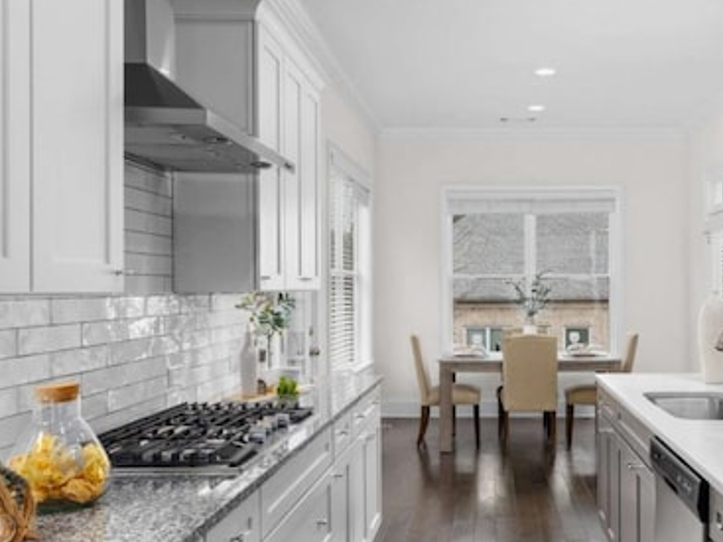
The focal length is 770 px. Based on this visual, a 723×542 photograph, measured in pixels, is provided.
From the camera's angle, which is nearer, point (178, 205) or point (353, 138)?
point (178, 205)

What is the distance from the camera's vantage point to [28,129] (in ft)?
5.15

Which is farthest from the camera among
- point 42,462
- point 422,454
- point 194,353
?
point 422,454

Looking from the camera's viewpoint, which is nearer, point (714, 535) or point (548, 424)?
point (714, 535)

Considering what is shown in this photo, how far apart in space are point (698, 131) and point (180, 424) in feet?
20.3

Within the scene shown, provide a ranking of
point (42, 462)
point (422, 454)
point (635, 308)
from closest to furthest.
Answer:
1. point (42, 462)
2. point (422, 454)
3. point (635, 308)

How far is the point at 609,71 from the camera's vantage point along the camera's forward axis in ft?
18.4

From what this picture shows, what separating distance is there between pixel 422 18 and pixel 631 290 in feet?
13.2

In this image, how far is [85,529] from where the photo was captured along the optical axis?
1539 millimetres

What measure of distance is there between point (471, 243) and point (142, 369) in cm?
547

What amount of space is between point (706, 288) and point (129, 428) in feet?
19.2

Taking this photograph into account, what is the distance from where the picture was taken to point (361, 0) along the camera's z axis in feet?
14.6

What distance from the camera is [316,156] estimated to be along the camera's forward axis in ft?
12.9

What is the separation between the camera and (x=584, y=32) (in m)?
4.76

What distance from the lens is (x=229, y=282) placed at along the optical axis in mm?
2913

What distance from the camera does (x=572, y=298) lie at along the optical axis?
302 inches

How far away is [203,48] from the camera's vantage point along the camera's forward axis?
2.92 m

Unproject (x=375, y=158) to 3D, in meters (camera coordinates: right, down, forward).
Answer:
(0.16, -1.12, 7.84)

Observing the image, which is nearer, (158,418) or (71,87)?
(71,87)

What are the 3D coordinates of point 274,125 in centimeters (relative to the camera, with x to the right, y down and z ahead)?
(-33, -57, 315)

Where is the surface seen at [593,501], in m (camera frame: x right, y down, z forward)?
(1.43, 1.42, 4.58)

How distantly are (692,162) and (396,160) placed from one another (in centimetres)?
292

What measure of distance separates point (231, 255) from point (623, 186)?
5589mm
